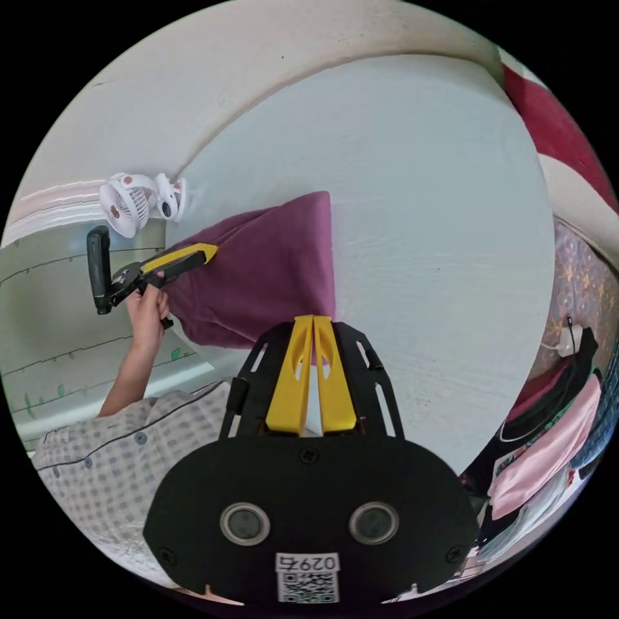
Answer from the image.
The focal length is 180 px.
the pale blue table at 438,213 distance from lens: 13 cm
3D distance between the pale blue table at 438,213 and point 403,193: 4 cm
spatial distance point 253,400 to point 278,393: 1 cm
